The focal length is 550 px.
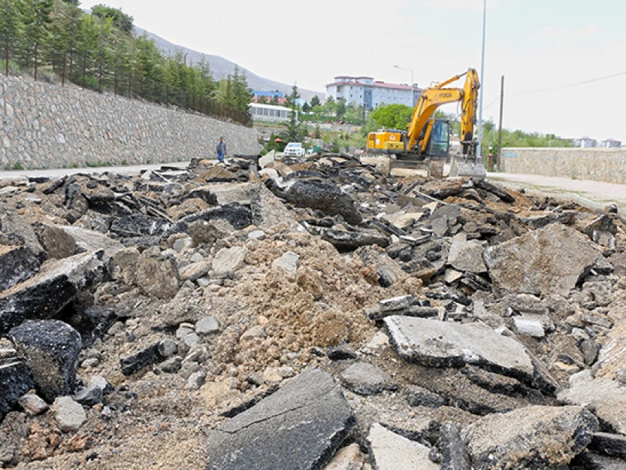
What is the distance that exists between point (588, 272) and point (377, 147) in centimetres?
1731

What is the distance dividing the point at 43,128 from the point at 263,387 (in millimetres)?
18225

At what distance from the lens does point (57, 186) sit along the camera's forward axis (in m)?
7.85

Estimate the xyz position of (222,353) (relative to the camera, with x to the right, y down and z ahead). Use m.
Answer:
(-0.53, 0.69, 3.26)

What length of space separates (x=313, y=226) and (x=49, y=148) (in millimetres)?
15710

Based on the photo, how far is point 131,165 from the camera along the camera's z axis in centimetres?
2450

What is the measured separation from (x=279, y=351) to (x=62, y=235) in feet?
6.92

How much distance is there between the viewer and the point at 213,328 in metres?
3.51

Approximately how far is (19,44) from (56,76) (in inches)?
86.8

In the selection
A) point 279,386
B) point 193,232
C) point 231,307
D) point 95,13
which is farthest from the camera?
point 95,13

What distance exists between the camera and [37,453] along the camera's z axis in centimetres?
245

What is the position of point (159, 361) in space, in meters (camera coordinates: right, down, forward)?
(-0.92, 0.76, 3.36)

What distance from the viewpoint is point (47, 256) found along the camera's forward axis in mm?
4041

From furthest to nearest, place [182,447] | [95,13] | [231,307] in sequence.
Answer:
[95,13]
[231,307]
[182,447]

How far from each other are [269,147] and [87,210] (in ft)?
159

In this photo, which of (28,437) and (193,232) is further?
(193,232)

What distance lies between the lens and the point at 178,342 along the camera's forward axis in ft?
11.3

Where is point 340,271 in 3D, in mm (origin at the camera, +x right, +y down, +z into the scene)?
(220, 297, 4476)

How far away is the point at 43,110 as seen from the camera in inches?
731

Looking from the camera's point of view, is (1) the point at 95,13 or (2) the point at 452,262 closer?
(2) the point at 452,262

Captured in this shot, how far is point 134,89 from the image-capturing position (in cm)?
2927

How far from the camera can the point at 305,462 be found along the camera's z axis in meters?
2.31

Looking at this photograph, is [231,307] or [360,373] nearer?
[360,373]
